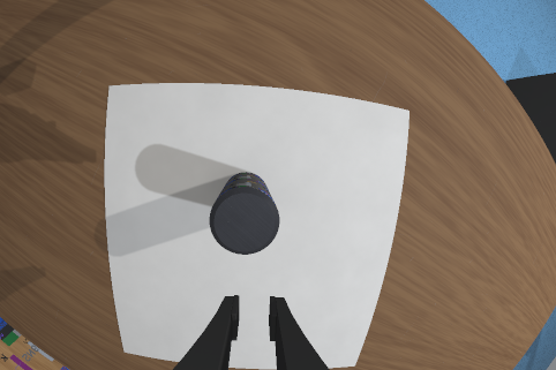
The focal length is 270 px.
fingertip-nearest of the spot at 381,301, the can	the can
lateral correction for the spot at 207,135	left
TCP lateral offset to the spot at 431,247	270mm to the right
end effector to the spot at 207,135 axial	226mm
